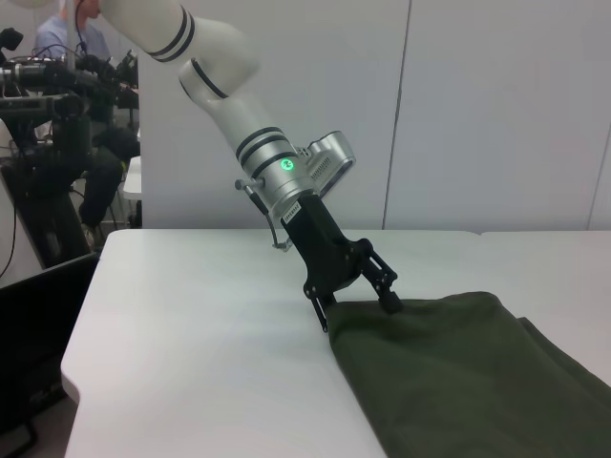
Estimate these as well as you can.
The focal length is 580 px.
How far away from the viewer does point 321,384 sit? It's about 52.3cm away.
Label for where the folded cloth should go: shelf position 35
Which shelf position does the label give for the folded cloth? Shelf position 35
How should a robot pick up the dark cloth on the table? Pinch an edge and lift gently
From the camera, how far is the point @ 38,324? 70.8cm.
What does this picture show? A white robot arm with a black gripper is at the edge of a dark green cloth on a white table.
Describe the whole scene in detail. A white robot arm with a black gripper reaches down to a dark green cloth lying on a white table. Pale panels stand behind the table. At the left, a person in blue and some dark equipment can be seen in the background.
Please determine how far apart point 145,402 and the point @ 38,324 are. ~30.0cm
